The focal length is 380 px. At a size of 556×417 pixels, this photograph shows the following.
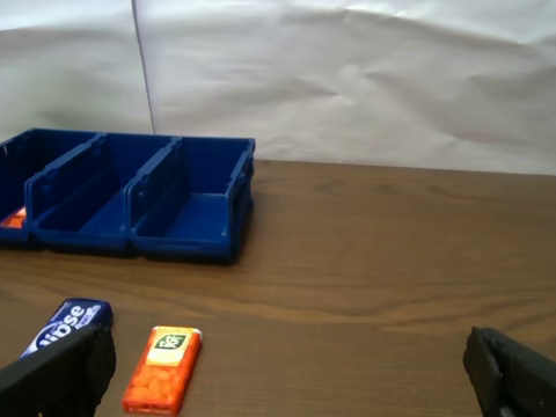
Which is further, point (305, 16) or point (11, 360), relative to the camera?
point (305, 16)

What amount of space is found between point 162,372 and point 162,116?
17.36 inches

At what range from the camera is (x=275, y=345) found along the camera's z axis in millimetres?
302

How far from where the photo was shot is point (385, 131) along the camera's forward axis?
574 millimetres

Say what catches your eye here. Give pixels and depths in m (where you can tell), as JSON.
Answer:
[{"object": "tray", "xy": [203, 238]}, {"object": "orange box", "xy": [161, 353], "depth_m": 0.279}, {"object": "blue pack", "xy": [65, 327]}]

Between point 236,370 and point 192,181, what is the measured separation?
0.935 feet

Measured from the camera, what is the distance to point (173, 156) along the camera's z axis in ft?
1.477

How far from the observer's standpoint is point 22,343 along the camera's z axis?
1.004ft

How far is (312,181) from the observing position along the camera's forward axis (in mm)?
560

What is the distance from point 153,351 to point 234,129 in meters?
0.396

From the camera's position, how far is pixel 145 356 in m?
0.278

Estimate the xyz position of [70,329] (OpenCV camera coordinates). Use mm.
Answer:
(-155, 91, 287)

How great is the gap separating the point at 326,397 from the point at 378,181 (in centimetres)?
36.3

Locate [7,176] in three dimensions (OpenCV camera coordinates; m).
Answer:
(-0.318, -0.037, 0.458)

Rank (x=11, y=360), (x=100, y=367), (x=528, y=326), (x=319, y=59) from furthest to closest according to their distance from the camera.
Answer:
1. (x=319, y=59)
2. (x=528, y=326)
3. (x=11, y=360)
4. (x=100, y=367)

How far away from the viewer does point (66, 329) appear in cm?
28.7

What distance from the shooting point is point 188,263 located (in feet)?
1.289

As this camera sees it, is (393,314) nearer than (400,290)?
Yes
